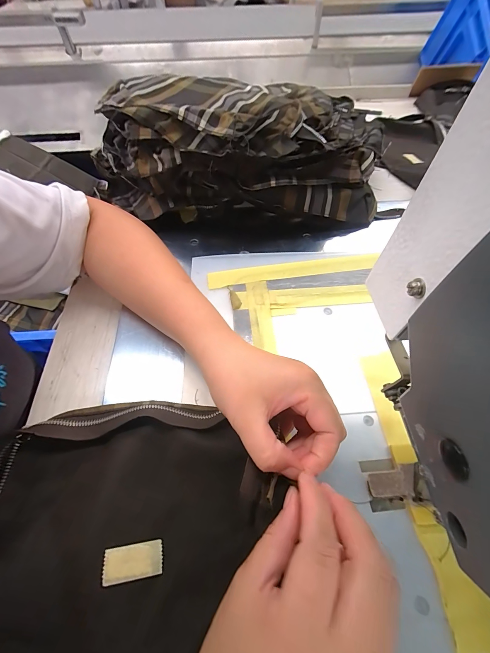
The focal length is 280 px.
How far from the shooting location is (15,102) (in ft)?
2.57

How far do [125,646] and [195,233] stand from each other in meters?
0.37

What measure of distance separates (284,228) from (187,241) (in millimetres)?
138

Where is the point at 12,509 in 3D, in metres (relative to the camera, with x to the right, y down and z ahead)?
(-0.177, 0.140, 0.210)

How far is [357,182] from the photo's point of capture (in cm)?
35.6

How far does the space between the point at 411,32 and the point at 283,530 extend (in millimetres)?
1307

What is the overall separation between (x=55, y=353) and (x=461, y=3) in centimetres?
113.2

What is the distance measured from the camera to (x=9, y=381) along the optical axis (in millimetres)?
223

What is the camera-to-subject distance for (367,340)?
0.28 metres

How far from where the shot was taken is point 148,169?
0.32m

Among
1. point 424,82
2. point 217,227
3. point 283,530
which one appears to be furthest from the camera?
point 424,82

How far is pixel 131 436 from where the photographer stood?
0.22 metres

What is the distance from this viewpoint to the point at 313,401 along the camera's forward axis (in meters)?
0.18

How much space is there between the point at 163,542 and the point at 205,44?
118.1 centimetres

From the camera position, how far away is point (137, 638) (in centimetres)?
16.0

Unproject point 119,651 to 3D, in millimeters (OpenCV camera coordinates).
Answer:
(-71, 184, 156)

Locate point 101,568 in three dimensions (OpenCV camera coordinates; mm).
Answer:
(-93, 157, 179)

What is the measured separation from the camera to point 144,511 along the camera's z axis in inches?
7.74

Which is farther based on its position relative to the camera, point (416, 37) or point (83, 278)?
point (416, 37)

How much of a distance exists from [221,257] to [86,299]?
0.17 m

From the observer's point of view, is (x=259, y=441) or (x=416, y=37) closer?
(x=259, y=441)

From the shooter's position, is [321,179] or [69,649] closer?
[69,649]

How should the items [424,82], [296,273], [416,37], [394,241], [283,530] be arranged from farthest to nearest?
[416,37], [424,82], [296,273], [283,530], [394,241]
